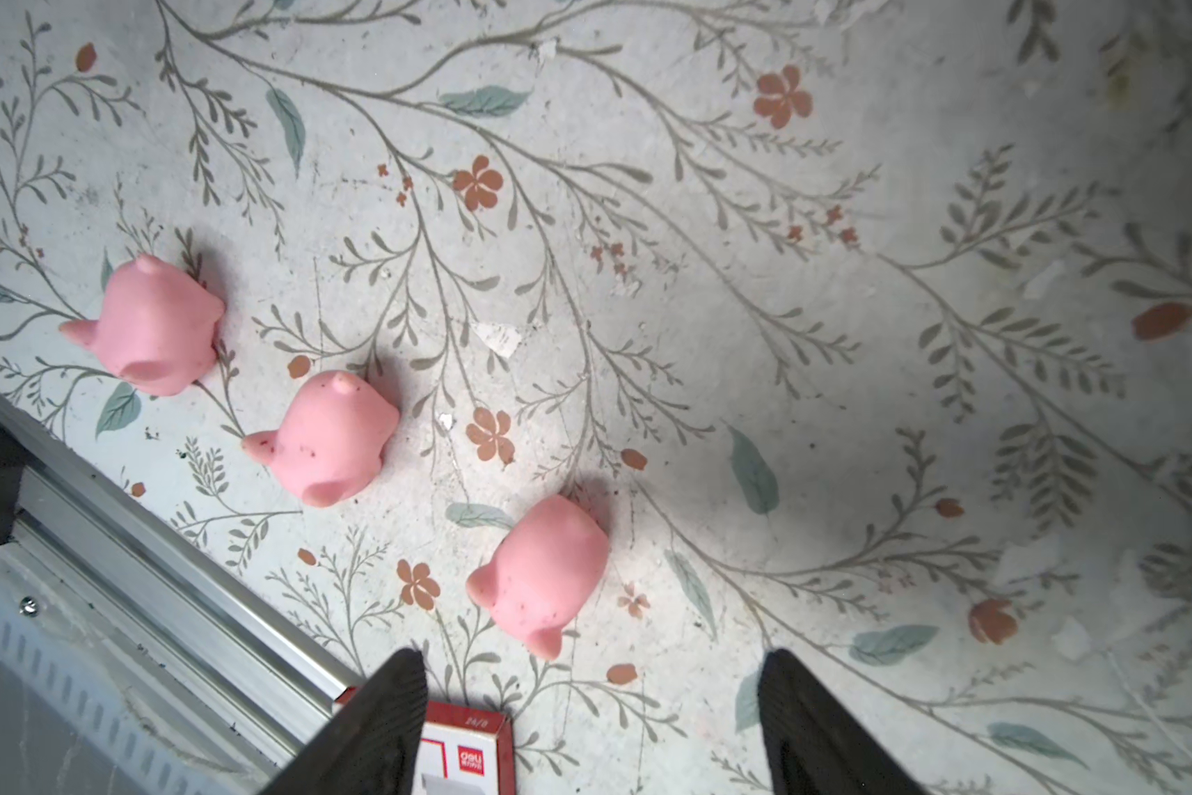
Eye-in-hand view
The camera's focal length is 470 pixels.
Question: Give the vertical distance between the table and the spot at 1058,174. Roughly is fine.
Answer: about 0 millimetres

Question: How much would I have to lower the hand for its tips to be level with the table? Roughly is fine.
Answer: about 59 millimetres

